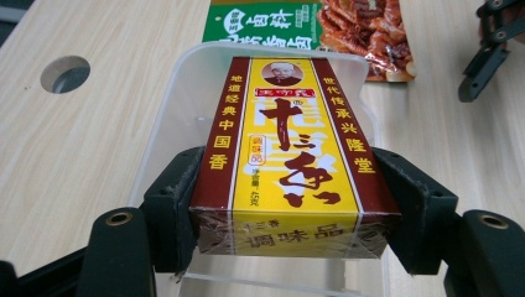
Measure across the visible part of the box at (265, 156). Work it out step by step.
Real size ≈ 5.6 cm
Edges: (204, 155), (374, 159)
Size in pixels = sqrt((374 - 204)^2 + (159 - 155)^2) = 170 px
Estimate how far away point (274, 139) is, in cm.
9.5
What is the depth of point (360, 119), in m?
0.21
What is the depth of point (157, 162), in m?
0.15
